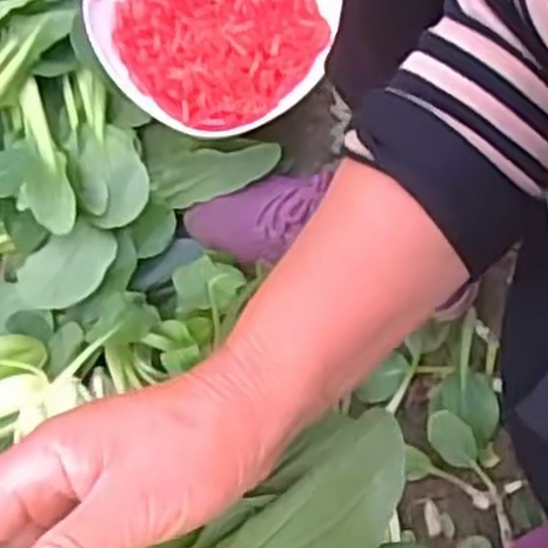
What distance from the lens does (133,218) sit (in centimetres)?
71.8

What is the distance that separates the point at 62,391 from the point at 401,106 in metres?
0.387

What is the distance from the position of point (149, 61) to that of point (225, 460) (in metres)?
0.525

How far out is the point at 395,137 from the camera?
1.215 ft

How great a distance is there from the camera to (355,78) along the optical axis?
653 mm

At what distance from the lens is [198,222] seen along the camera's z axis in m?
0.750

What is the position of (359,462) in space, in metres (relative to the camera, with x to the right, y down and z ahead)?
(0.038, 0.084, 0.404)

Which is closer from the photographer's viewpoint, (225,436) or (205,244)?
(225,436)

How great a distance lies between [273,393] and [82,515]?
0.266ft

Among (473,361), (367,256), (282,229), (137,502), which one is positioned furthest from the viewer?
(473,361)

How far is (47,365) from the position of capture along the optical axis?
0.720 m

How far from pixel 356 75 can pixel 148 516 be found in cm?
40.9

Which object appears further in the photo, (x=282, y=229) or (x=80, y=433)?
(x=282, y=229)

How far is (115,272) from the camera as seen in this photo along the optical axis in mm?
715

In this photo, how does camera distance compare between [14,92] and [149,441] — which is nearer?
[149,441]

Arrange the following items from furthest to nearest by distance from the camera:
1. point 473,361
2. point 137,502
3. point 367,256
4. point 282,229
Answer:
point 473,361 > point 282,229 > point 367,256 > point 137,502

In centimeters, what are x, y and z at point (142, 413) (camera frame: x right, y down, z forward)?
(-4.8, 5.2, 33.9)

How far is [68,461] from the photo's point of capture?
0.336 metres

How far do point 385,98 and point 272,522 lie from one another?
18.3 centimetres

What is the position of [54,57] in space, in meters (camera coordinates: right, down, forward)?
(-0.182, -0.180, 0.770)

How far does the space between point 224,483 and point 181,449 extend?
0.021 metres

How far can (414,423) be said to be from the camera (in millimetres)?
713

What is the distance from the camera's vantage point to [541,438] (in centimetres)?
41.4
